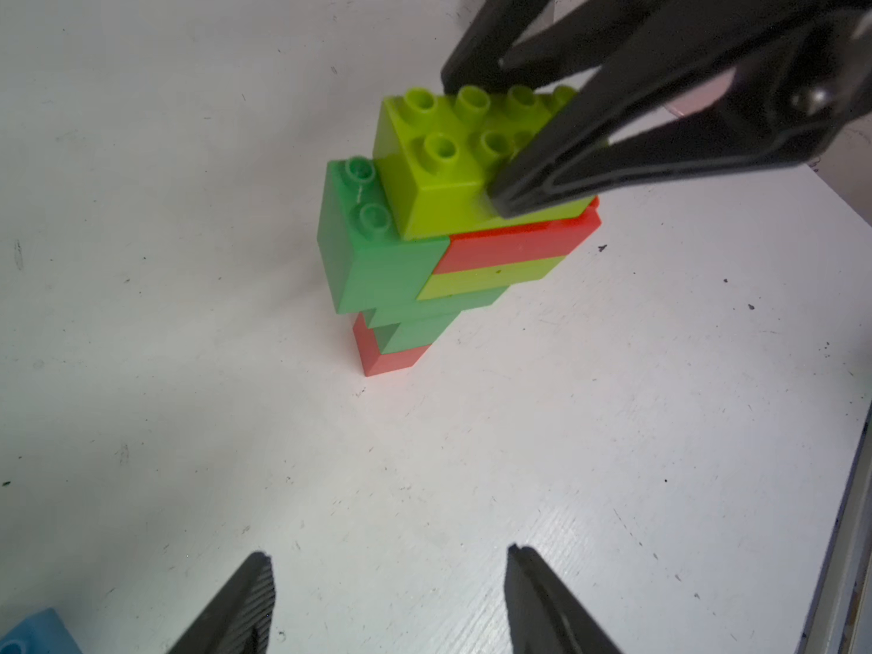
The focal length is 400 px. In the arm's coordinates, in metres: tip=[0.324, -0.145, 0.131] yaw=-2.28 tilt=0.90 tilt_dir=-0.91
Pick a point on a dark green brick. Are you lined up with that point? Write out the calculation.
Dark green brick: at (369, 255)
Going straight down, the gripper lands at: (339, 547)
Error right in the image ≈ -0.009 m (measured parallel to the ground, though from here the point appears right of the landing spot)
Error up in the image ≈ 0.078 m
Image right, in the arm's axes = (cos(yaw), sin(yaw)) = (cos(-2.28), sin(-2.28)) = (-0.651, -0.759)
Image up, in the arm's axes = (-sin(yaw), cos(yaw)) = (0.759, -0.651)
Move = error right × image right + error up × image up = -0.009 × (-0.651, -0.759) + 0.078 × (0.759, -0.651) = (0.065, -0.044) m
New position = tip + move = (0.324, -0.145) + (0.065, -0.044) = (0.389, -0.189) m
Length of the move = √(0.065² + (-0.044)²) = 0.078 m
Lined up (within 0.02 m)? 0.078 ≥ 0.02, so no
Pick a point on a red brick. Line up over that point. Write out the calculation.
Red brick: at (390, 358)
Going straight down, the gripper lands at: (339, 547)
Error right in the image ≈ 0.022 m
Error up in the image ≈ 0.090 m
Image right, in the arm's axes = (cos(yaw), sin(yaw)) = (cos(-2.28), sin(-2.28)) = (-0.651, -0.759)
Image up, in the arm's axes = (-sin(yaw), cos(yaw)) = (0.759, -0.651)
Move = error right × image right + error up × image up = 0.022 × (-0.651, -0.759) + 0.090 × (0.759, -0.651) = (0.054, -0.075) m
New position = tip + move = (0.324, -0.145) + (0.054, -0.075) = (0.378, -0.220) m
Length of the move = √(0.054² + (-0.075)²) = 0.092 m
Lined up before moving (within 0.02 m)? 0.092 ≥ 0.02, so no
